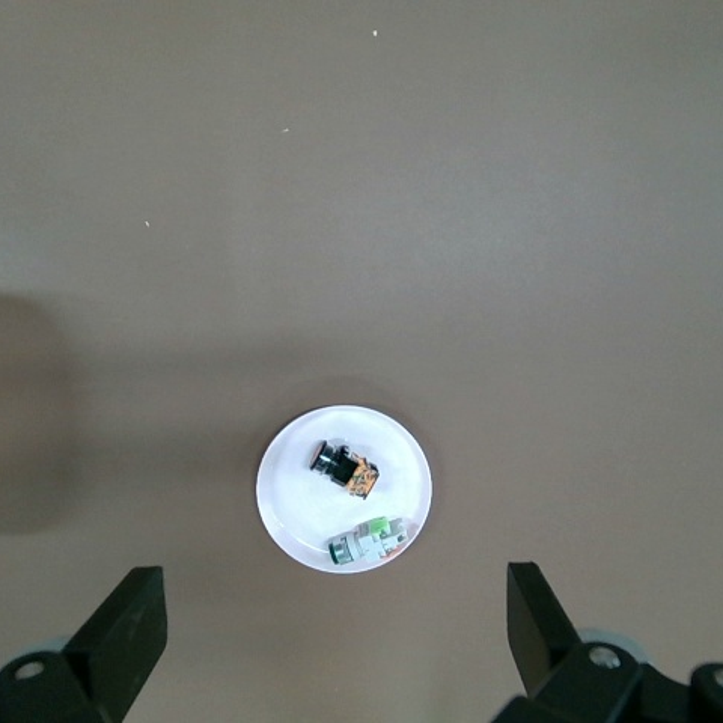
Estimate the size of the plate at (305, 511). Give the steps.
Physical size ≈ 18.6 cm
Edges: (256, 489), (431, 489)
Apparent size = 431 − 256 = 175 px
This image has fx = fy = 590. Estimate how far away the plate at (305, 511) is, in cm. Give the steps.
Distance = focal length × physical size / apparent size = 590 × 18.6 / 175 = 62.7 cm
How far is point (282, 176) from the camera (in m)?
0.586
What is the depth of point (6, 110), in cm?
56.7
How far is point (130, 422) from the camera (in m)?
0.615
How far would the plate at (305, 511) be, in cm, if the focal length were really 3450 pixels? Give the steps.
Distance = focal length × physical size / apparent size = 3450 × 18.6 / 175 = 366.7 cm
